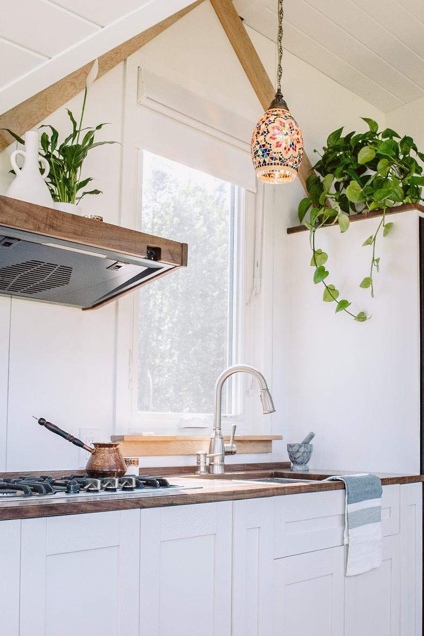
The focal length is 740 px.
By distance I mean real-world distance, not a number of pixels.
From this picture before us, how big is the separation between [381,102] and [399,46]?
1.68ft

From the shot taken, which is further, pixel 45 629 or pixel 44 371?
pixel 44 371

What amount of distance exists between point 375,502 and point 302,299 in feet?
3.73

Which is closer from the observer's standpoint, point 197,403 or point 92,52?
point 92,52

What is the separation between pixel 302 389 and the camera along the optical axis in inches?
129

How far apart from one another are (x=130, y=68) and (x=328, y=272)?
117 centimetres

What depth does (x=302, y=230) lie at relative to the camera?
3366 millimetres

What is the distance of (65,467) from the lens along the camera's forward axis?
7.63ft

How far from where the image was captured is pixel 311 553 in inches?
87.1

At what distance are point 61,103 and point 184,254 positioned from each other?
667 mm

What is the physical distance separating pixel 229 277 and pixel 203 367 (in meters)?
0.45

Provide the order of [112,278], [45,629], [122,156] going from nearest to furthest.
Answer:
[45,629] < [112,278] < [122,156]

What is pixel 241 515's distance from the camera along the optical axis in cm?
197

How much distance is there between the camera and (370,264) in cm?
309

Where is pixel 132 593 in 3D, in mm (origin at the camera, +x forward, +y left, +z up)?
(1663, 184, -635)

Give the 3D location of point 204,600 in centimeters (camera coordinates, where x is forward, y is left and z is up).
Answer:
(184, 2, -72)

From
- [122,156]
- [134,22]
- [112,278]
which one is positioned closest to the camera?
[134,22]

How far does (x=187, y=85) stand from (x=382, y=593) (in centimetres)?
205

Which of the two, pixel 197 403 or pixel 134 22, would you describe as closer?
pixel 134 22

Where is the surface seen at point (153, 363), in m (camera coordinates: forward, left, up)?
(2.79, 0.22, -0.17)

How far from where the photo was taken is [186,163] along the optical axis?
2.97 meters

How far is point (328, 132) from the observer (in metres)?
3.70

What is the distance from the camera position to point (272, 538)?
2076 mm
